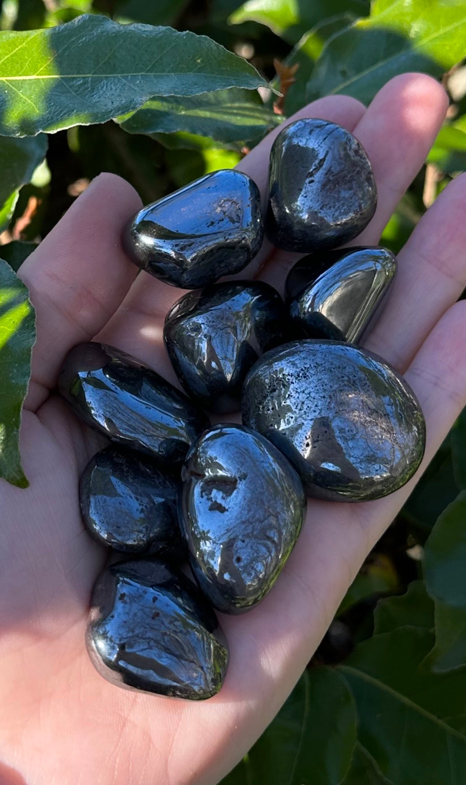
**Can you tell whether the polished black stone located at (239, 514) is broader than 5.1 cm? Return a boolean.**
false

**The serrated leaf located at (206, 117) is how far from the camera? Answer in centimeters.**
22.3 cm

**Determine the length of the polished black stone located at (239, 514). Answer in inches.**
1.2 in

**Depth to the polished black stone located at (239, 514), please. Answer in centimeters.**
18.3 cm

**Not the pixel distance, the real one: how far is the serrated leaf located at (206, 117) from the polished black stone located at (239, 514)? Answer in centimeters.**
8.7 cm

